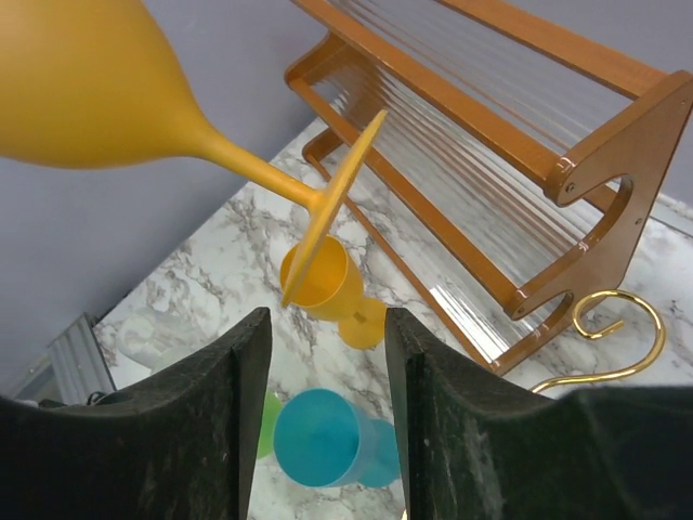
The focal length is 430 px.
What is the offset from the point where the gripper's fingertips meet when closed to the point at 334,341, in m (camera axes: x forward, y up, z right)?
(0.441, -0.092, -0.013)

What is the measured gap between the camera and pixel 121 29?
137 mm

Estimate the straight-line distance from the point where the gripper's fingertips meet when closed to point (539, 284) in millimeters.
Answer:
259

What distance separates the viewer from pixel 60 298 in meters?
0.77

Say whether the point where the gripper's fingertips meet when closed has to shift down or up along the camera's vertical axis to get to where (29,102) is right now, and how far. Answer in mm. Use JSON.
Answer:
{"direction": "up", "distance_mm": 67}

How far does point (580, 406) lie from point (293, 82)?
2.197 ft

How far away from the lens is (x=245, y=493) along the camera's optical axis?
0.358 feet

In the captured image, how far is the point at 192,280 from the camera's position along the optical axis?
2.449ft

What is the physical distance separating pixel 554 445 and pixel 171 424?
0.05m

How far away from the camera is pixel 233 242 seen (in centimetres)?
75.3

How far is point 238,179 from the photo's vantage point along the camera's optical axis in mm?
854

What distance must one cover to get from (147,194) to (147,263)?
0.495 feet

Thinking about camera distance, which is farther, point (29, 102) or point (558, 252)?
point (558, 252)

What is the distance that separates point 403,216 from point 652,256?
1.047ft

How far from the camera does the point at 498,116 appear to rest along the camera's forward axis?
29.7cm

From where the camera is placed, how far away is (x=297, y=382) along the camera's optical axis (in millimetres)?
581

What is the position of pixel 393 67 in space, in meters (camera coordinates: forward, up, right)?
(0.358, 0.164, 0.038)

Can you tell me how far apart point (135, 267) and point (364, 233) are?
0.47 metres

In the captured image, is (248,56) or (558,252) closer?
(558,252)

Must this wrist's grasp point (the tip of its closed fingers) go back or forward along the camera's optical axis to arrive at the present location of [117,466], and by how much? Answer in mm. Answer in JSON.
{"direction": "back", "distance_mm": 96}

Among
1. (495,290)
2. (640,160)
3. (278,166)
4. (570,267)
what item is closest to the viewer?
(640,160)

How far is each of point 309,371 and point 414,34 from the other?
428 millimetres

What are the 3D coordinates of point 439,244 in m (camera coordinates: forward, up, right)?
(0.602, 0.025, 0.128)

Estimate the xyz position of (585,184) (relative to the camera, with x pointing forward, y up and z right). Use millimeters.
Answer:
(262, 48, 147)

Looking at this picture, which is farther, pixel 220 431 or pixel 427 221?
pixel 427 221

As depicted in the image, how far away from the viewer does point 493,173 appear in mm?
619

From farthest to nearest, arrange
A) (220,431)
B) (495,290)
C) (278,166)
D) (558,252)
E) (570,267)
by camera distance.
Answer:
1. (278,166)
2. (558,252)
3. (495,290)
4. (570,267)
5. (220,431)
